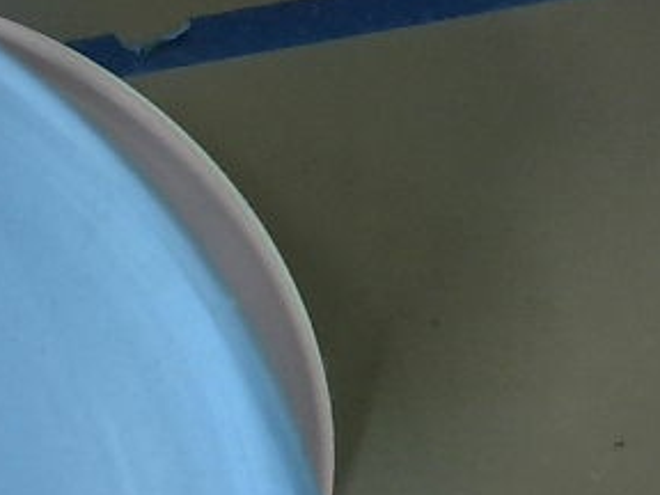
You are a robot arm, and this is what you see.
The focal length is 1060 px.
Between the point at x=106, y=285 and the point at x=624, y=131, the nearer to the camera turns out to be the point at x=106, y=285.
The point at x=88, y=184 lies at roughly 7.0 in from the camera.
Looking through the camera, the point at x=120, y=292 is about 7.2 in away.
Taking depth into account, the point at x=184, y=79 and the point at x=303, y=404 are 2.9 in apart.
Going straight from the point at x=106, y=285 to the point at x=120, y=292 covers 0.1 in.
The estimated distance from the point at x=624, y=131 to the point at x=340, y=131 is 2.4 in.
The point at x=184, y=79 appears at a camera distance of 9.0 in.
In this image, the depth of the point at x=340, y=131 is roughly 9.1 in.
